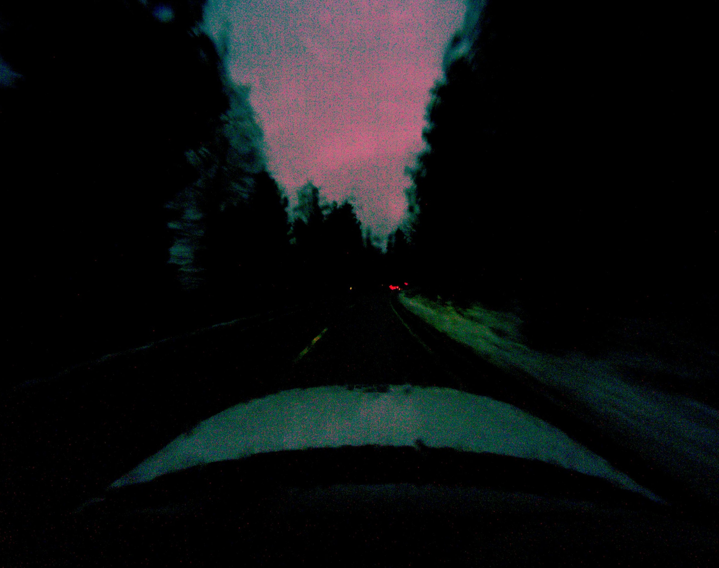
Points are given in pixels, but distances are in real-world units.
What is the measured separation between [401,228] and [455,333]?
1243 inches

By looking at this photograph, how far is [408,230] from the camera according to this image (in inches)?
1495

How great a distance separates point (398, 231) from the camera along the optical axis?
127 feet

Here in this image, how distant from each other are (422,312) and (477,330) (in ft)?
18.0

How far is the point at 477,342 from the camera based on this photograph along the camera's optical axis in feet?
22.2

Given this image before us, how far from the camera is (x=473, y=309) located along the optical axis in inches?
458

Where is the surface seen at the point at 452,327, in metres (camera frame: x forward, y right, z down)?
(9.48, 3.08, 1.55)

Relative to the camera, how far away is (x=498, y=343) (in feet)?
21.8

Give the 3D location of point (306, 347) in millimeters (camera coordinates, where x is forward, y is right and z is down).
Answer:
(6451, -1391, 1540)

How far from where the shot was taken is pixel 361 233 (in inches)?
3087

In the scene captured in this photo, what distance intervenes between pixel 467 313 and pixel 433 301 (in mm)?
6058

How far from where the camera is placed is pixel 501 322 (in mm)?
8779

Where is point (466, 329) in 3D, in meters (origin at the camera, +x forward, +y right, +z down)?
(8.82, 3.34, 1.52)

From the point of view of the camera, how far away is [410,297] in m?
28.0

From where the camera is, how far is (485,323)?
31.1ft
